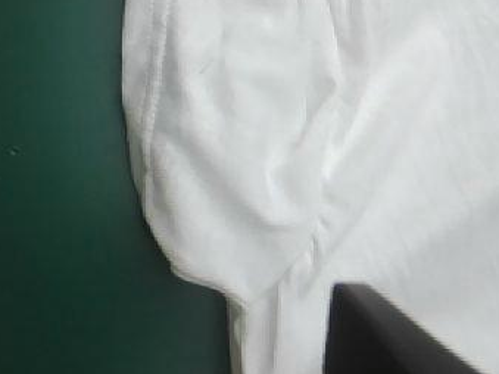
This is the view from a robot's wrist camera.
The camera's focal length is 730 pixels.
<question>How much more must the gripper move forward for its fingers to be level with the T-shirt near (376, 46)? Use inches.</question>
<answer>Estimated 7.4 in.</answer>
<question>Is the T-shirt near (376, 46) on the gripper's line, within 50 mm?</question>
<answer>no</answer>
